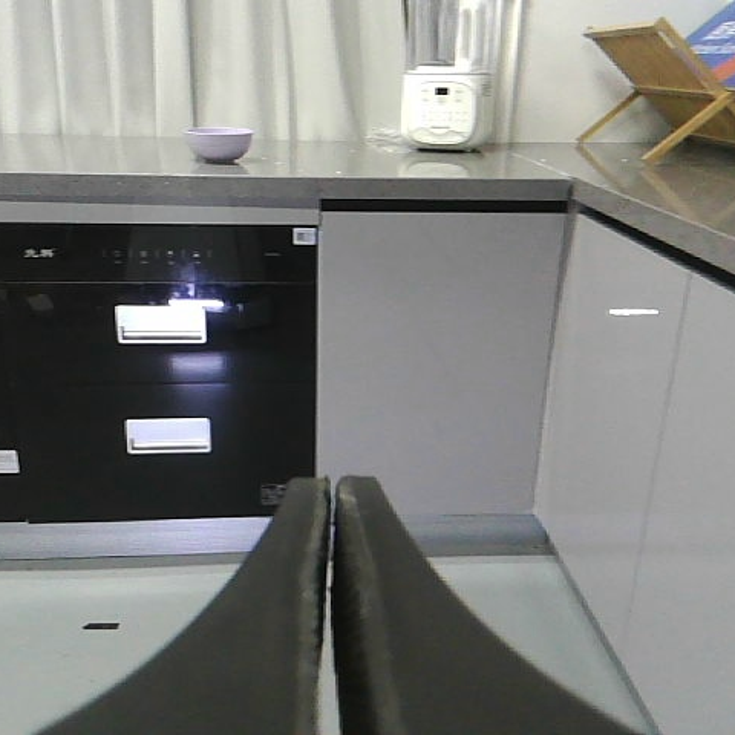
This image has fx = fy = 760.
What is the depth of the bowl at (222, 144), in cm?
143.0
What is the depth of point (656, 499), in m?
1.09
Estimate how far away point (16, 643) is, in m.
1.37
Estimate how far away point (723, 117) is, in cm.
154.4
